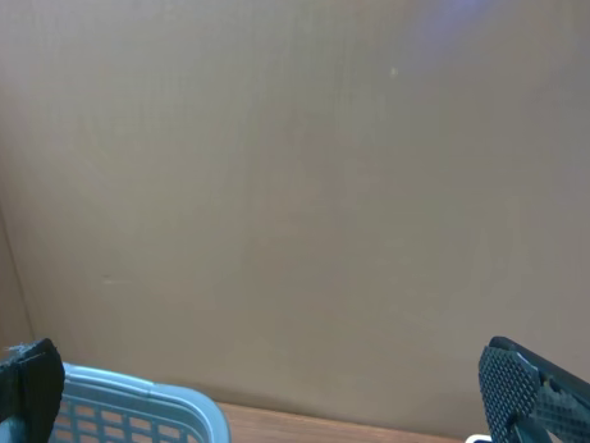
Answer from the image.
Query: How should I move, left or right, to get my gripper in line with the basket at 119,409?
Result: left
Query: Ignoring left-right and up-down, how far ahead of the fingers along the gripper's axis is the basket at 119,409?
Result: approximately 0.246 m
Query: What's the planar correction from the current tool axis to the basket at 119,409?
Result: 0.175 m left / 0.326 m down
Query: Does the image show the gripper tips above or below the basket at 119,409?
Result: above
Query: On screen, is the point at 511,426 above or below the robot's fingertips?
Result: below
